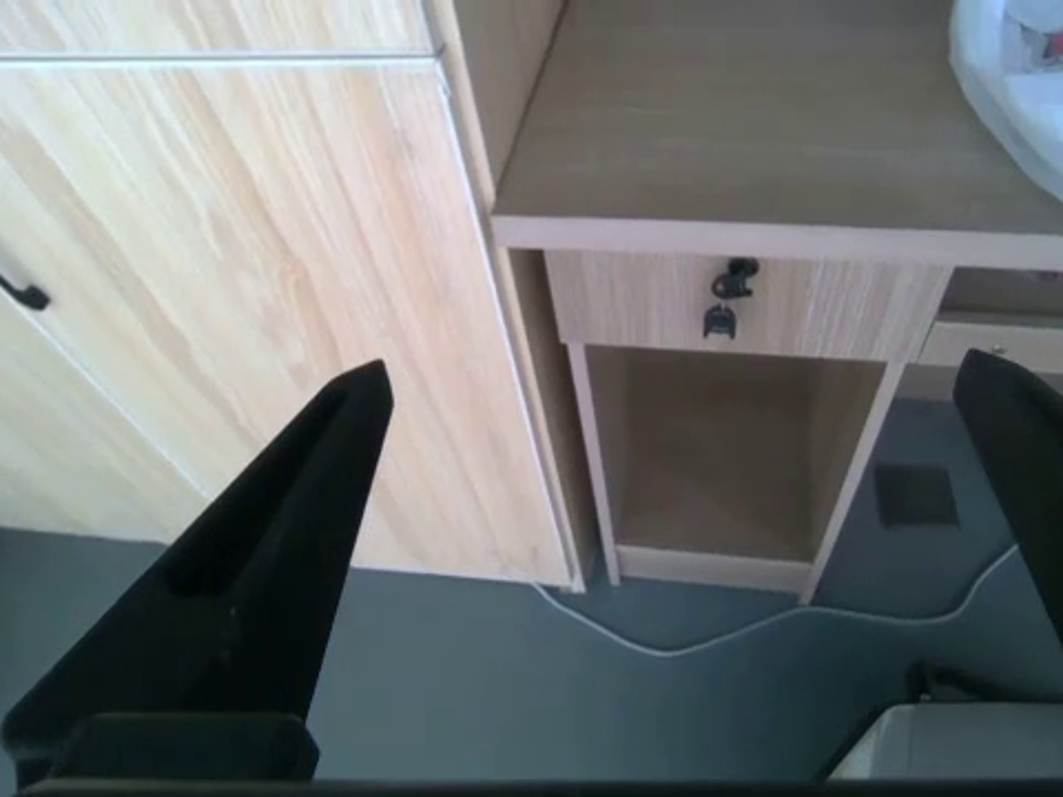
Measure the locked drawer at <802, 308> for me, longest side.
29.6 cm
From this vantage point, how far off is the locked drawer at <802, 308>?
56.4 cm
